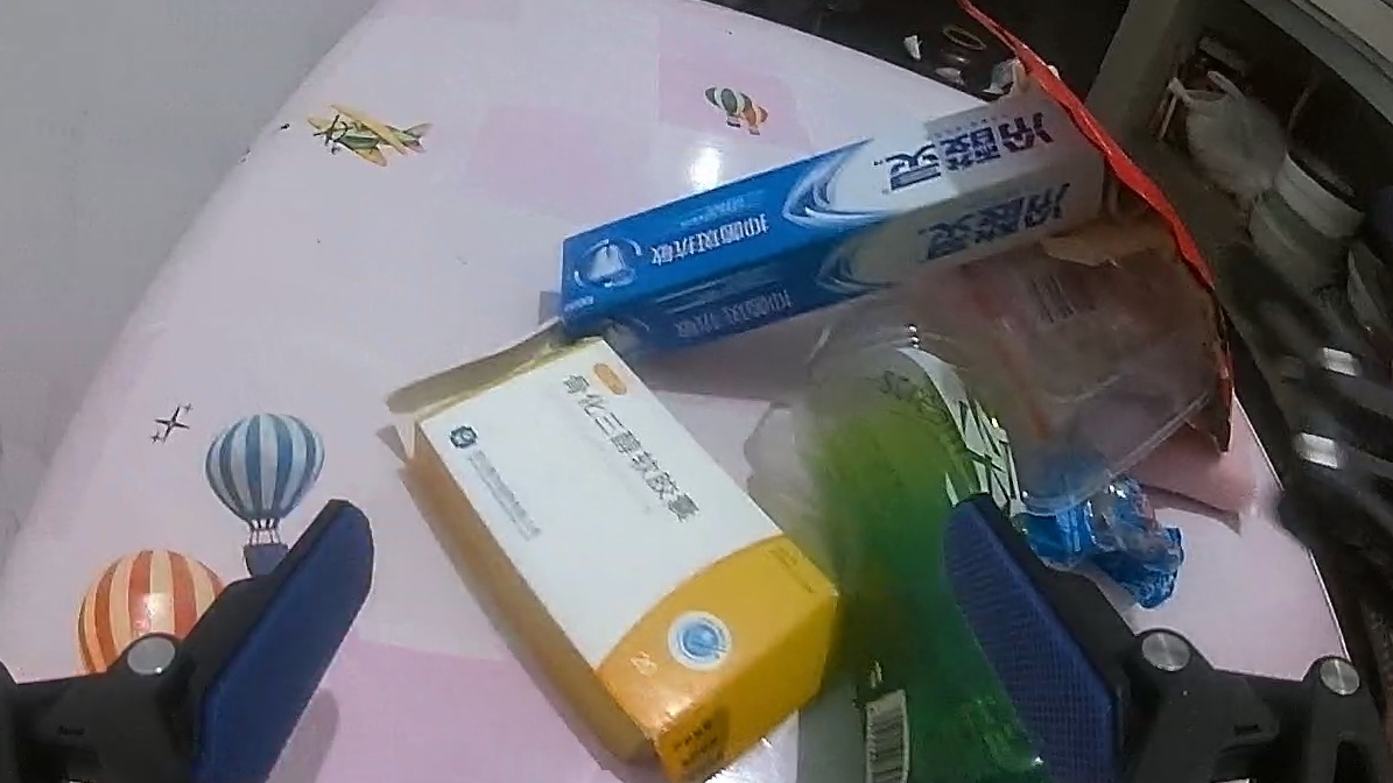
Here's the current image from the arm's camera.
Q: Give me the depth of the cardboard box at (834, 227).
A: 226 mm
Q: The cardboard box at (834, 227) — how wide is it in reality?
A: 52 mm
